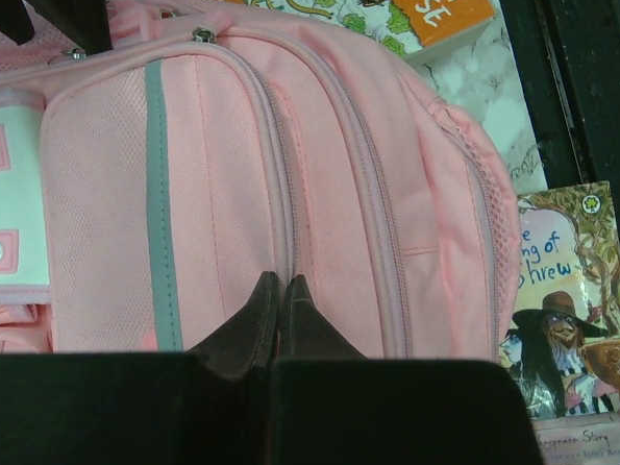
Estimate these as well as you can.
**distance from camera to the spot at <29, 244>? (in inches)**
8.9 inches

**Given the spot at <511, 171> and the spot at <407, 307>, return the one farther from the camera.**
The spot at <511, 171>

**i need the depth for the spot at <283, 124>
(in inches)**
6.8 inches

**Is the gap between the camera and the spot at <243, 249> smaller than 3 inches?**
No

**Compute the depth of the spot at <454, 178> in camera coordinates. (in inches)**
7.5 inches

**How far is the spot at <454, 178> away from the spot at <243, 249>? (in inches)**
4.1 inches

